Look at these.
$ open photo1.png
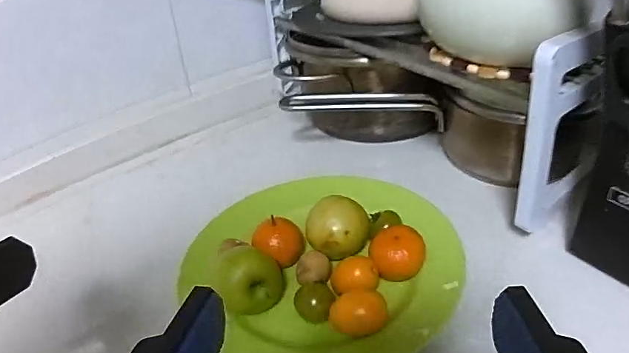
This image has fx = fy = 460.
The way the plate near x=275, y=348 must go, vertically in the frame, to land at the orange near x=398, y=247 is up.
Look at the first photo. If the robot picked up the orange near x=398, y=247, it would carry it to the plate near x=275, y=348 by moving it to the left in the frame.
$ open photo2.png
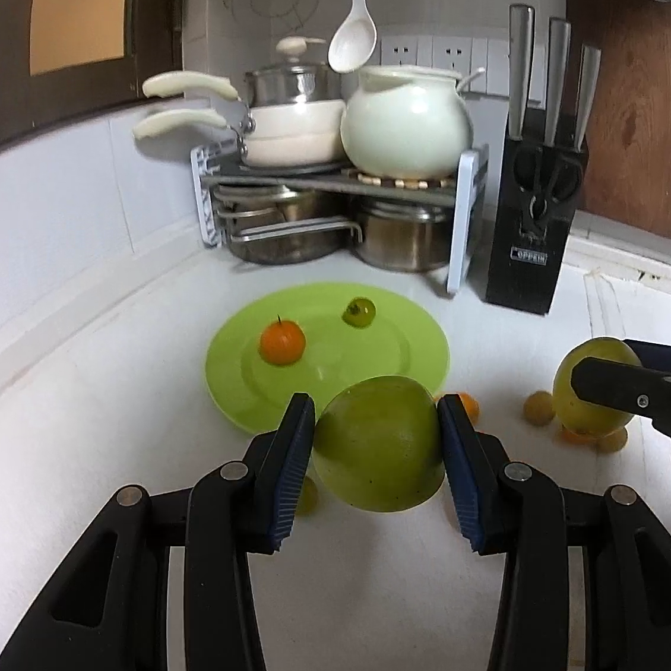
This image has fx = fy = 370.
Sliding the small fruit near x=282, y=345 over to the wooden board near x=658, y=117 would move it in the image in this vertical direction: up.
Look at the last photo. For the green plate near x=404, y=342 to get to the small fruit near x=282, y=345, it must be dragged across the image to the left.
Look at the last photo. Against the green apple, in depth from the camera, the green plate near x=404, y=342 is farther.
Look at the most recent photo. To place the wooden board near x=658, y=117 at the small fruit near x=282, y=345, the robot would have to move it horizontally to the left in the image.
